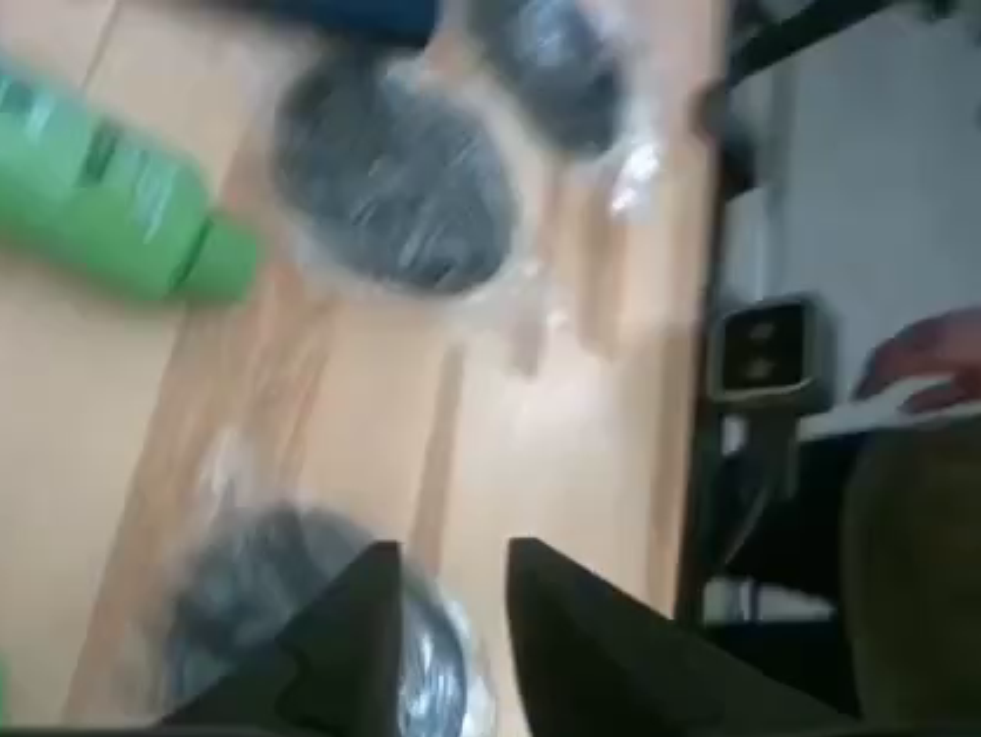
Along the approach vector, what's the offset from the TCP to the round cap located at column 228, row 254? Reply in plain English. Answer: The round cap located at column 228, row 254 lies ahead of the gripper tips, along the gripper axis, by 10.0cm.
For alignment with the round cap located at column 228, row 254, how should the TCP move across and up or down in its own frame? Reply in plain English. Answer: To center the round cap located at column 228, row 254 on the tool axis, the gripper moves 5.2cm to the left and 3.1cm up.
